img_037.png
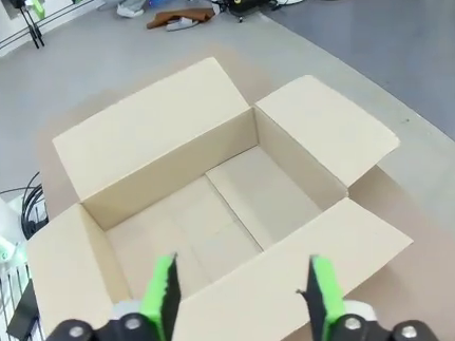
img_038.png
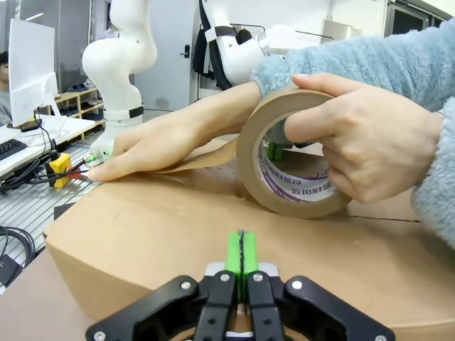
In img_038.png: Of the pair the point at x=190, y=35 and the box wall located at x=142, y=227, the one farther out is the point at x=190, y=35.
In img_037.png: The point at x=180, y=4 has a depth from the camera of 3.50 meters.
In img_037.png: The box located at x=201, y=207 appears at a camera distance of 0.67 meters.
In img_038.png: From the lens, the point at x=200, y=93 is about 4.10 meters away.
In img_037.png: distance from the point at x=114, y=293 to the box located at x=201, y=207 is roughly 0.23 meters
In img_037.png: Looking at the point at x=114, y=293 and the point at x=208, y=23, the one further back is the point at x=208, y=23.
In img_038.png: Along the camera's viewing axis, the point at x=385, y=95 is 0.15 meters out.
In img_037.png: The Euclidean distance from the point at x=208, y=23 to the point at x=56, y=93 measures 1.41 meters.
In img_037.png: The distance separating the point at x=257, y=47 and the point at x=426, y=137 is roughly 1.41 meters.
